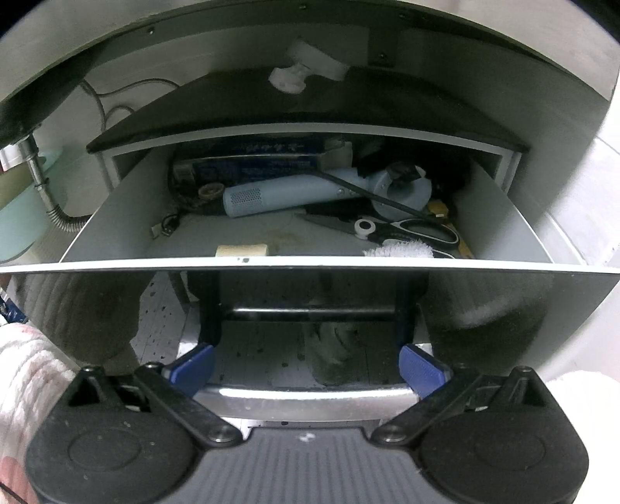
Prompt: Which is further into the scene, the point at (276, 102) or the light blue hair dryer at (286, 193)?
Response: The light blue hair dryer at (286, 193) is farther.

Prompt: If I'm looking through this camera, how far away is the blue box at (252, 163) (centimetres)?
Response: That's 34.4 cm.

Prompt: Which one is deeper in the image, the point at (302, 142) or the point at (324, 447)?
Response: It's the point at (302, 142).

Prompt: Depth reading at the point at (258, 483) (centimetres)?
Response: I'd estimate 4.1 cm.

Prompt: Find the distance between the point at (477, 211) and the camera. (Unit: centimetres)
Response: About 28.4 cm.

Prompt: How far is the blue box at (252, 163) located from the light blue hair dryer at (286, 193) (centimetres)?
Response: About 7.1 cm apart.

